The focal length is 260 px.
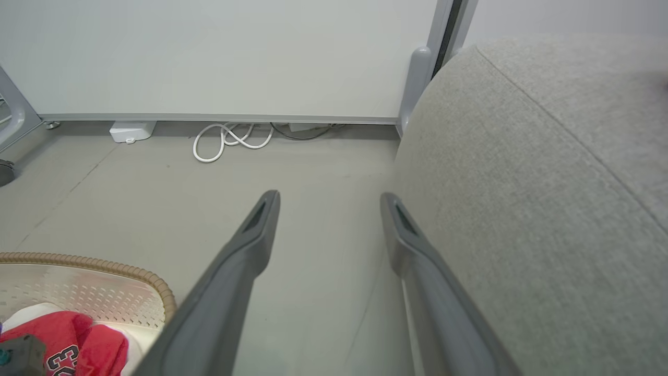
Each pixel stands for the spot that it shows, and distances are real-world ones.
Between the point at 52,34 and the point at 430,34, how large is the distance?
30.08 inches

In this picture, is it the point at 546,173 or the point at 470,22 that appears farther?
the point at 470,22

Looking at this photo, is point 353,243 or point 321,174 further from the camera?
point 321,174

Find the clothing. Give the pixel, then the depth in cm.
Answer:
(89, 339), 30.7 cm

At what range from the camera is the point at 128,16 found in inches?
18.27

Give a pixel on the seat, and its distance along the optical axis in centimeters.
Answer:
[548,183], 12.4 centimeters

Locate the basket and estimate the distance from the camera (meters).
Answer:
(104,263), 0.259 meters

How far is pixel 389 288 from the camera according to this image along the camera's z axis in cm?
41.2

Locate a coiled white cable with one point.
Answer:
(229,138)

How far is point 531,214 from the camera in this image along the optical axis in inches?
4.93

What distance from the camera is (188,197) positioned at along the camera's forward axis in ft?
1.752

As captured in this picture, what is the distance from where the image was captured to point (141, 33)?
1.596 ft

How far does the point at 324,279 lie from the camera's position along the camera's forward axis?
0.420 metres

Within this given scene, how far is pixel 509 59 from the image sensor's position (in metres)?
0.198

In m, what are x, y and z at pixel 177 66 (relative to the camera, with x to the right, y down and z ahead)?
(-0.328, -0.257, 0.534)

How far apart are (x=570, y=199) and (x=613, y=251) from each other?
0.028 metres

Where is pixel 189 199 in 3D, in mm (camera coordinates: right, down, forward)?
(-297, 27, 530)

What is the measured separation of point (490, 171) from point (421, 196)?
0.295 feet

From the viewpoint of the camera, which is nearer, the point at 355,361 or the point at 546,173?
the point at 546,173

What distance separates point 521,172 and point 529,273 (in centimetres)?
5.5

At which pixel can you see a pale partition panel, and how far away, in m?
(209, 52), 0.515 m

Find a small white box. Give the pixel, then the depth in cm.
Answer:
(130,131), 65.0 cm

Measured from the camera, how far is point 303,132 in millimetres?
703
